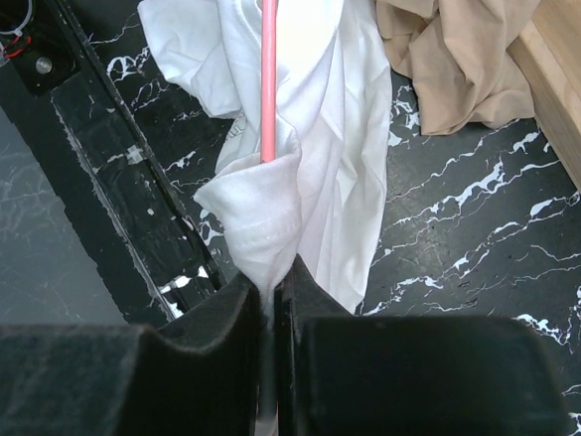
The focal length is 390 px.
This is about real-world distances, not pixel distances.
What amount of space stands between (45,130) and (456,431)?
551mm

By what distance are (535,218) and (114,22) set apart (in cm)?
52.3

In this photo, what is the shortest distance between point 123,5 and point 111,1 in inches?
0.61

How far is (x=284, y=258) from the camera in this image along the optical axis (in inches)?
4.56

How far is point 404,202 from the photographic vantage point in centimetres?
42.6

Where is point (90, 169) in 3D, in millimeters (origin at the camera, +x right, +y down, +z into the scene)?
(-238, -58, 464)

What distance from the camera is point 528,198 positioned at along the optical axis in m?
0.411

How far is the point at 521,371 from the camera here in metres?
0.032

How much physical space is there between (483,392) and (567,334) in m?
0.489

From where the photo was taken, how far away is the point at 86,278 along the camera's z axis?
0.474 meters

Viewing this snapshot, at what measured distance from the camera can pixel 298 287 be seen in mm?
103

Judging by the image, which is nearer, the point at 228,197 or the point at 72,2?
the point at 228,197

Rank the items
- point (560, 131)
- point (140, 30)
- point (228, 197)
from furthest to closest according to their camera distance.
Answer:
point (140, 30) > point (560, 131) > point (228, 197)

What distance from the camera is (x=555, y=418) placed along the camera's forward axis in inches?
1.17

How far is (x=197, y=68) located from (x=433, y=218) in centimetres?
30.6

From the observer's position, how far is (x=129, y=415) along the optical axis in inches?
1.29

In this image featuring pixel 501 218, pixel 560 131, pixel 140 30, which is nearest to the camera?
pixel 560 131

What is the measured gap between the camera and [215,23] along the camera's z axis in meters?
0.420

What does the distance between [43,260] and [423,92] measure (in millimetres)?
485

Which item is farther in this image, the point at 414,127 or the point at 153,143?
the point at 153,143

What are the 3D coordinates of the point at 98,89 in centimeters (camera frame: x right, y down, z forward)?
(-22.7, -15.1, 45.9)

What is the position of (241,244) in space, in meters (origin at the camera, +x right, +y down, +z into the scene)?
(-0.014, 0.008, 0.111)
